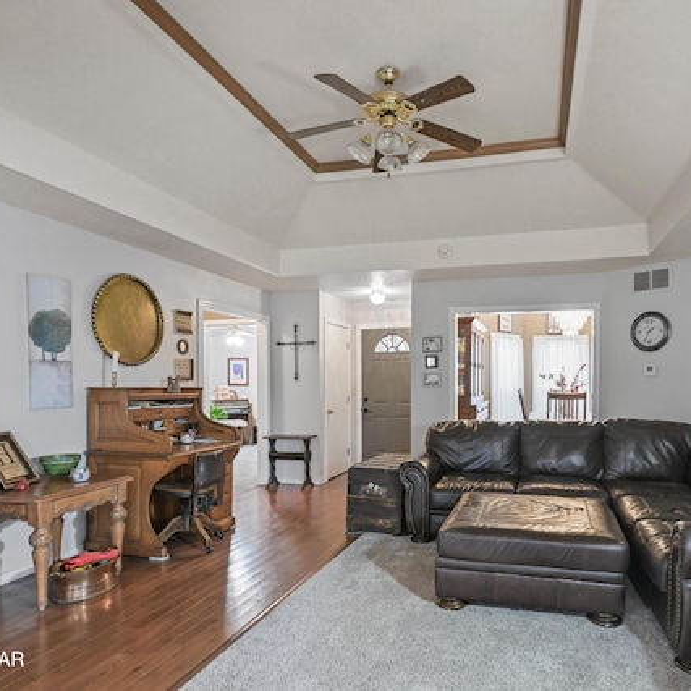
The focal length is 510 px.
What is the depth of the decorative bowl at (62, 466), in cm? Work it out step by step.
Edge pixels: (38, 461), (81, 457)
True span ≈ 28.1 cm
Span in pixels = √((81 − 38)² + (461 − 457)²) = 43 px
Depth = focal length × true span / span in pixels = 510 × 28.1 / 43 = 333.3 cm
